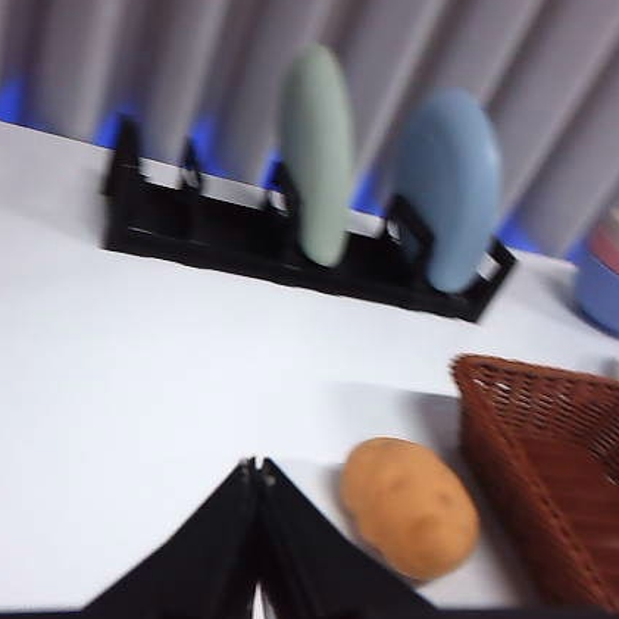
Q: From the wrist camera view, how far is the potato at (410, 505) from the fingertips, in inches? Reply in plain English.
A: The potato at (410, 505) is located 10.1 in from the end effector's fingertips.
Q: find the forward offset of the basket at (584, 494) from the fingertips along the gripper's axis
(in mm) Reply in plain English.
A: Along where the gripper points, the separation between its tips and the basket at (584, 494) is 313 mm.
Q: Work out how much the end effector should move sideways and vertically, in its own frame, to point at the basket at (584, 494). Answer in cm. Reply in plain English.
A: The alignment correction needed for the basket at (584, 494) in the tool frame is 24.3 cm right and 20.6 cm down.
